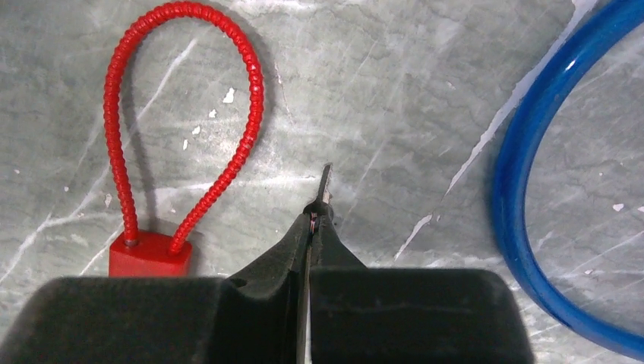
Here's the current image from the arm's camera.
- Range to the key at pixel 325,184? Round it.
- 0.15 metres
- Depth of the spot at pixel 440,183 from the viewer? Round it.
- 0.14 metres
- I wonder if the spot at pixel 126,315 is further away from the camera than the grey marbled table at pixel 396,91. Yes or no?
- no
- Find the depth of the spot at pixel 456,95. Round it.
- 0.13 metres
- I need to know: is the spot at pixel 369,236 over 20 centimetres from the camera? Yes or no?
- no
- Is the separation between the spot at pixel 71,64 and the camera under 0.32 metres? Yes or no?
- yes
